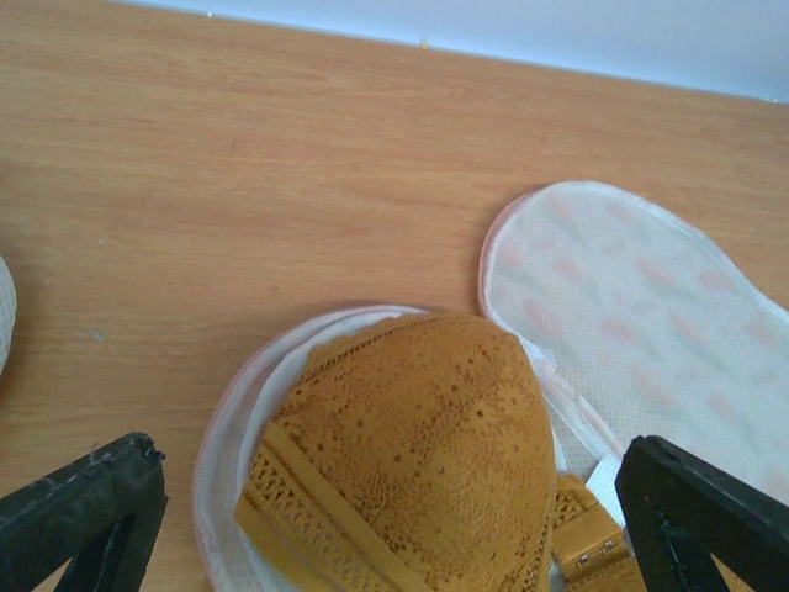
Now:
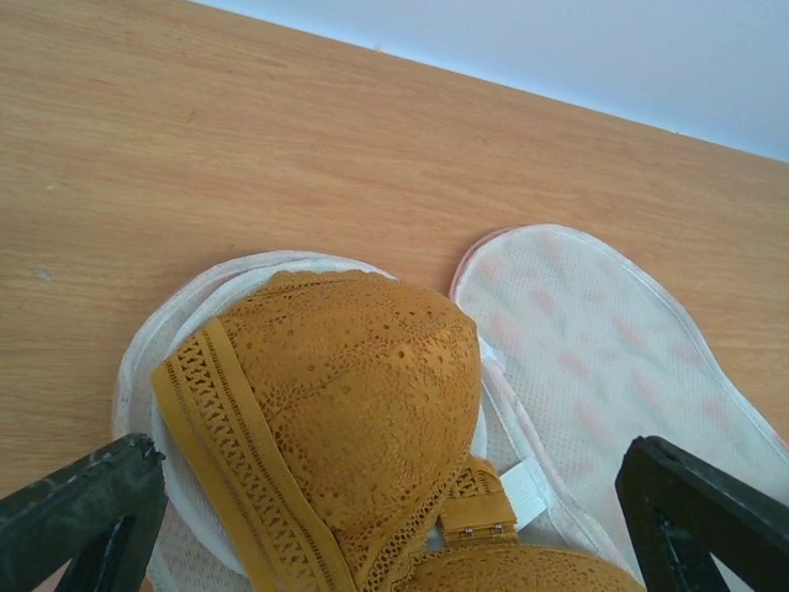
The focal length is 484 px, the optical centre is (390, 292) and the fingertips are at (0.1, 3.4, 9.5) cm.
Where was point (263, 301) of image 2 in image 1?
[312, 390]
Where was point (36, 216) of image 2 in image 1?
[88, 274]
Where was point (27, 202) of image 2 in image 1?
[80, 260]
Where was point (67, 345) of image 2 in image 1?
[121, 410]
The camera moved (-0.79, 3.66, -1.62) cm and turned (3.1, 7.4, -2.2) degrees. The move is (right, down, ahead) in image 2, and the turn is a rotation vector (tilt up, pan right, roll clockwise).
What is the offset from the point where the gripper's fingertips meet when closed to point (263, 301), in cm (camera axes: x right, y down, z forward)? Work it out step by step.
Same point in image 1: (312, 390)
Lens distortion: small
Corrected for the turn = (312, 390) rotated by (-3.1, -7.4, 2.2) degrees = (240, 417)
Shift in y = 417 - 301 = 116 px
Pixels from centre = 417 - 292 = 125 px
Depth = (focal length * move down - pixels from centre * move ahead) / shift = (484 * 3.66 - 125 * (-1.62)) / 116 = (1771.44 - (-202.5)) / 116 = 1973.94 / 116 = 17.0 cm
Right of the camera = (x - centre x) * depth / focal length = (263 - 390) * 17.0 / 484 = -4.5 cm
Down from the camera = (y - centre y) * depth / focal length = (301 - 292) * 17.0 / 484 = 0.3 cm
From the fingertips = (right, down, depth) - fingertips = (-4.5, 0.3, 17.0) - (0.1, 3.4, 9.5) = (-4.6, -3.1, 7.5) cm
Between the fingers? no
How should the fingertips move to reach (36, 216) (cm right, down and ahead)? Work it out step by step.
Same point in image 1: (88, 274)
Lens distortion: small
Corrected for the turn = (88, 274) rotated by (-3.1, -7.4, 2.2) degrees = (-6, 286)
Shift in y = 286 - 216 = 70 px
Pixels from centre = 286 - 292 = -6 px
Depth = (focal length * move down - pixels from centre * move ahead) / shift = (484 * 3.66 - (-6) * (-1.62)) / 70 = (1771.44 - 9.72) / 70 = 1761.72 / 70 = 25.2 cm
Right of the camera: about -18.7 cm
Down from the camera: about -4.0 cm
From the fingertips = (right, down, depth) - fingertips = (-18.7, -4.0, 25.2) - (0.1, 3.4, 9.5) = (-18.8, -7.4, 15.7) cm
Between the fingers? no
